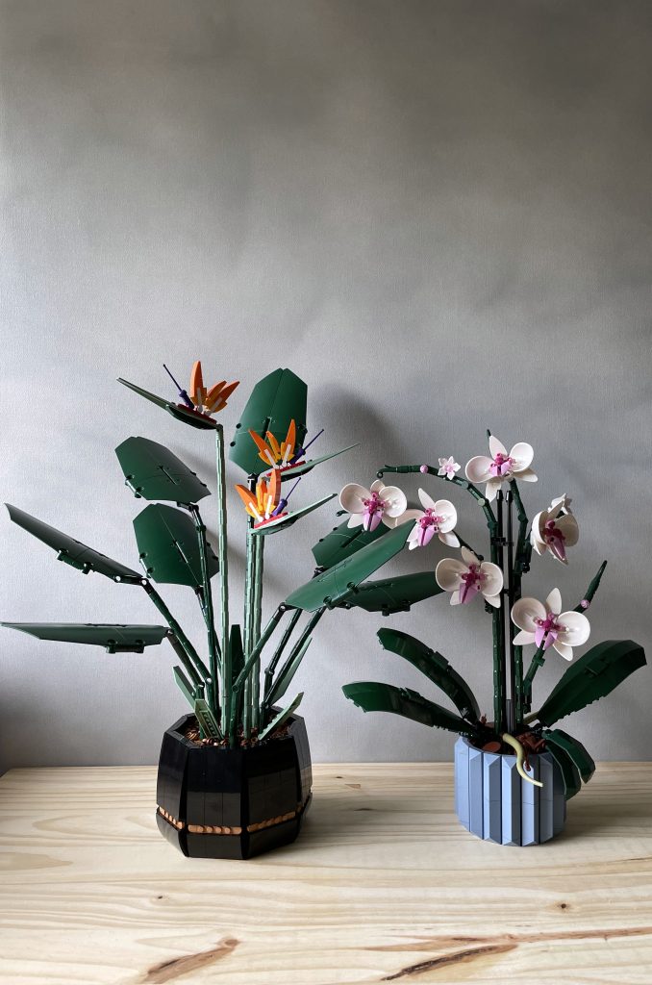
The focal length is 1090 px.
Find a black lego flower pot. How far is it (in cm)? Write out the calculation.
Position in the image: (232, 793)
Endpoints: (157, 803), (311, 783)
Span in the image = sqrt((311 - 157)**2 + (803 - 783)**2) = 155 px
True span ~ 14.1 cm
Depth = focal length * true span / span in the image = 1090 * 14.1 / 155 = 99.2 cm
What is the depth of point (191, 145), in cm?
118.4
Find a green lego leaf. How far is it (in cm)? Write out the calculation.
Position in the image: (405, 705)
Endpoints: (343, 686), (476, 729)
Span in the image = sqrt((476 - 343)**2 + (729 - 686)**2) = 140 px
True span ~ 12.9 cm
Depth = focal length * true span / span in the image = 1090 * 12.9 / 140 = 100.4 cm
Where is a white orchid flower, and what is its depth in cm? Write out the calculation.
Position in the image: (549, 624)
Endpoints: (512, 612), (588, 638)
Span in the image = sqrt((588 - 512)**2 + (638 - 612)**2) = 80 px
True span ~ 7.6 cm
Depth = focal length * true span / span in the image = 1090 * 7.6 / 80 = 103.5 cm
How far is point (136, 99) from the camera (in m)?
1.182
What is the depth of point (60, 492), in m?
1.195
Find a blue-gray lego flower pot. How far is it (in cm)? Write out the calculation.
Position in the image: (507, 796)
Endpoints: (455, 771), (564, 822)
Span in the image = sqrt((564 - 455)**2 + (822 - 771)**2) = 120 px
True span ~ 11.2 cm
Depth = focal length * true span / span in the image = 1090 * 11.2 / 120 = 101.7 cm
